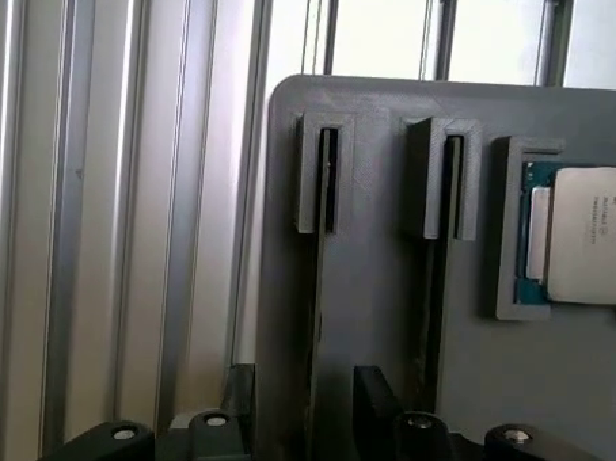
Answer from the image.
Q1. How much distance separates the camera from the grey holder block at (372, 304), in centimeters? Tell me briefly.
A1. The grey holder block at (372, 304) appears at a camera distance of 17.8 cm.

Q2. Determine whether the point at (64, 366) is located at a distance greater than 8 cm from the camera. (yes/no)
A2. Yes

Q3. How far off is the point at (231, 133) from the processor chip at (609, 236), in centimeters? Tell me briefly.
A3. The straight-line distance between the processor chip at (609, 236) and the point at (231, 133) is 12.3 cm.

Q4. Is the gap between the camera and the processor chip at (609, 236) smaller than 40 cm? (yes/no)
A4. Yes

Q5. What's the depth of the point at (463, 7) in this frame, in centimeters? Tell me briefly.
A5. Looking through the camera, the point at (463, 7) is about 18.1 cm away.

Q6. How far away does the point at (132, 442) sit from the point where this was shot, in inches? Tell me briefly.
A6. Looking through the camera, the point at (132, 442) is about 3.7 in away.

